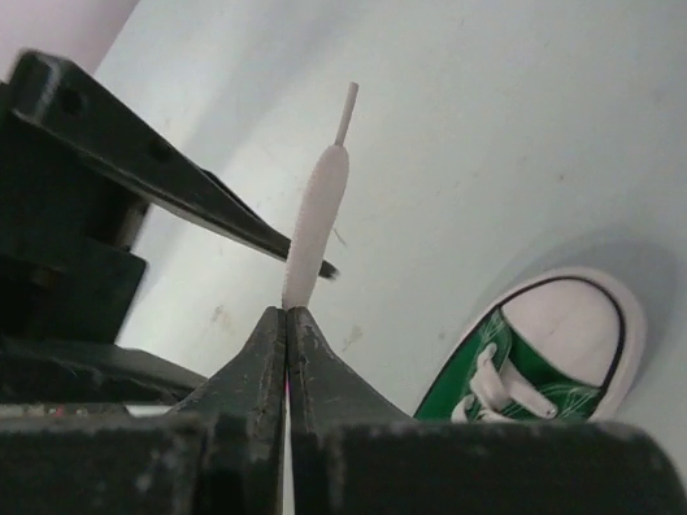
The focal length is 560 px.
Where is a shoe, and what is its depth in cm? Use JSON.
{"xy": [542, 365], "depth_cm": 32.3}
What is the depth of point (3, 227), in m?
0.17
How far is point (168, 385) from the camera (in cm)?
19.7
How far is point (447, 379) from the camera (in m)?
0.37
